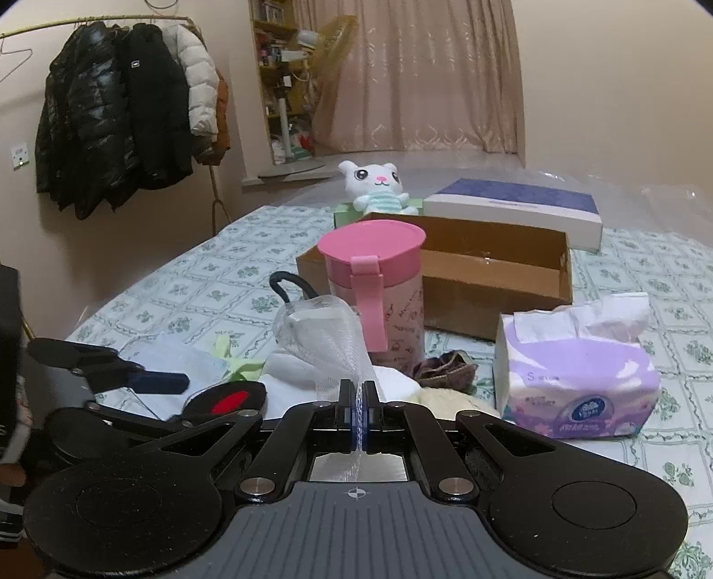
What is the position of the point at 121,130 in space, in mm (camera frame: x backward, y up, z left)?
(-766, 501, 717)

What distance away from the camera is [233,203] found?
1818 millimetres

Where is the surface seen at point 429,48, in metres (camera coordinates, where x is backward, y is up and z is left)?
(-1.716, 1.543, -0.461)

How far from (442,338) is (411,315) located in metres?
0.092

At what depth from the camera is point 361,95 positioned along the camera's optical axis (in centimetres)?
204.9

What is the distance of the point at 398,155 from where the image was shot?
76.06 inches

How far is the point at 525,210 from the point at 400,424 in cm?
57.8

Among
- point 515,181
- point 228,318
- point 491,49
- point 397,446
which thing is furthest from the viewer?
point 491,49

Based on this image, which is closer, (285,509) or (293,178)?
(285,509)

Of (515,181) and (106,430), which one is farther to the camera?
(515,181)

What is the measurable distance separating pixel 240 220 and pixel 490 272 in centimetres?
64.1

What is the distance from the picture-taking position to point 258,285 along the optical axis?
0.528 meters

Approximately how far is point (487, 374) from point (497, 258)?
10.33 inches

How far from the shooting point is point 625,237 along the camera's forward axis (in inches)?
21.39

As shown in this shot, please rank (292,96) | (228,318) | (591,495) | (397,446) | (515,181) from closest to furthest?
(591,495)
(397,446)
(228,318)
(515,181)
(292,96)

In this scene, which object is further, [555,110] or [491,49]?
[491,49]

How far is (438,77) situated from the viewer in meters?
1.803

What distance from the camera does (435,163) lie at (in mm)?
1540

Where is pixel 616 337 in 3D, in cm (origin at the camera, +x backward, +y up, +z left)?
(-21.2, -3.6, -21.1)

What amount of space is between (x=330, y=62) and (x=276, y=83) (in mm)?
360

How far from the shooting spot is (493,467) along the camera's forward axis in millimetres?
61

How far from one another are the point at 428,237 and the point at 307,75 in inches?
67.05

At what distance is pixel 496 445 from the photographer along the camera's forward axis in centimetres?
6.7
